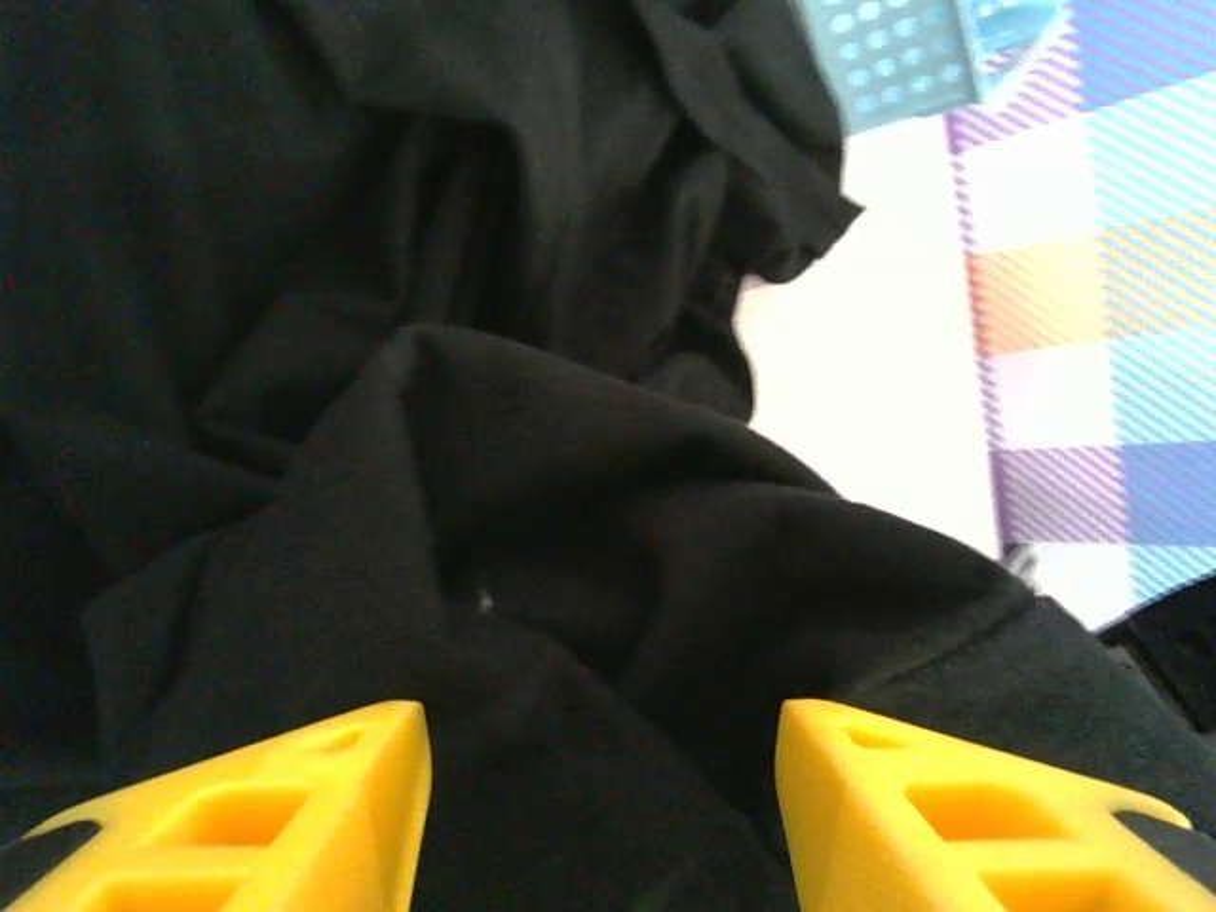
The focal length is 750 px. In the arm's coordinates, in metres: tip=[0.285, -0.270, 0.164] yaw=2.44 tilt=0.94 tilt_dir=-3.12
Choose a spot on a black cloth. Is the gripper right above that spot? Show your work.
Black cloth: pixel (513, 418)
Going straight down, the gripper lands at: (463, 704)
Offset right in the image ≈ 0.018 m
Offset up in the image ≈ 0.047 m
Image right, in the arm's axes = (cos(yaw), sin(yaw)) = (cos(2.44), sin(2.44)) = (-0.764, 0.645)
Image up, in the arm's axes = (-sin(yaw), cos(yaw)) = (-0.645, -0.764)
Move = offset right * image right + offset up * image up = 0.018 * (-0.764, 0.645) + 0.047 * (-0.645, -0.764) = (-0.044, -0.024) m
Goal = tip + move = (0.285, -0.270) + (-0.044, -0.024) = (0.241, -0.294) m
Distance to move = sqrt((-0.044)^2 + (-0.024)^2) = 0.050 m
Lined up (within 0.02 m)? 0.050 >= 0.02, so no
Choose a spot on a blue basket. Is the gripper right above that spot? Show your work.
Blue basket: pixel (897, 57)
Going straight down, the gripper lands at: (463, 704)
Offset right in the image ≈ 0.309 m
Offset up in the image ≈ 0.280 m
Image right, in the arm's axes = (cos(yaw), sin(yaw)) = (cos(2.44), sin(2.44)) = (-0.764, 0.645)
Image up, in the arm's axes = (-sin(yaw), cos(yaw)) = (-0.645, -0.764)
Move = offset right * image right + offset up * image up = 0.309 * (-0.764, 0.645) + 0.280 * (-0.645, -0.764) = (-0.417, -0.015) m
Goal = tip + move = (0.285, -0.270) + (-0.417, -0.015) = (-0.132, -0.285) m
Distance to move = sqrt((-0.417)^2 + (-0.015)^2) = 0.417 m
Lined up (within 0.02 m)? 0.417 >= 0.02, so no
